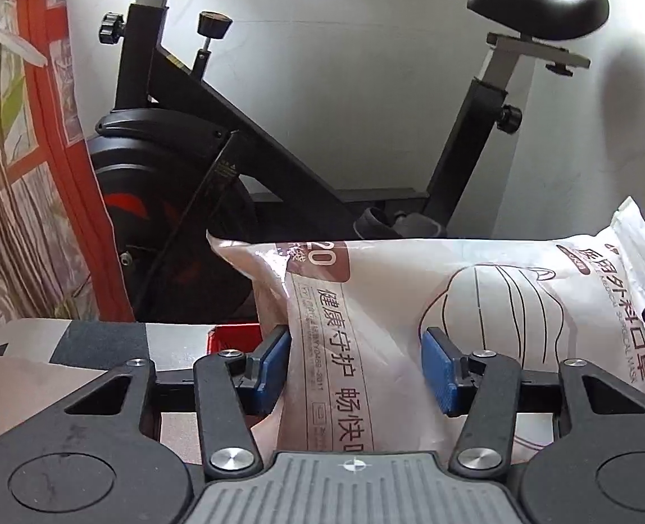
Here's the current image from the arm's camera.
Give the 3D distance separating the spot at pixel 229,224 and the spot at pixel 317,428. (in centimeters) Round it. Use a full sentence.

The direct distance between the spot at pixel 229,224 and the spot at pixel 317,428 works out to 64 cm.

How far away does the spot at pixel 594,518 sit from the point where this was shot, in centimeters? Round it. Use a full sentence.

The spot at pixel 594,518 is at a depth of 4 cm.

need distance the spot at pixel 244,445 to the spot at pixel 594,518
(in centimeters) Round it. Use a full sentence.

A string stretched from the spot at pixel 244,445 to the spot at pixel 594,518 would measure 5 cm.

